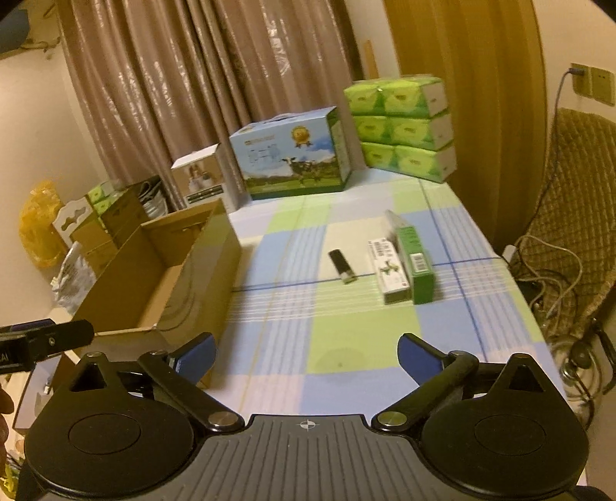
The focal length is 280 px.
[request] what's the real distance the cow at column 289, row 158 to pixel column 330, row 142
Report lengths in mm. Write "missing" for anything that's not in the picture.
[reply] 118 millimeters
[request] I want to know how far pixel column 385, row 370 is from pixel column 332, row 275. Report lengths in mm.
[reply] 202 millimeters
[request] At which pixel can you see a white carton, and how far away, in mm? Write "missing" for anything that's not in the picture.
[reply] column 389, row 271, 416 millimeters
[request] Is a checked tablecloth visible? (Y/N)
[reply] Y
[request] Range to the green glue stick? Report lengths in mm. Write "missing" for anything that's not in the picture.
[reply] missing
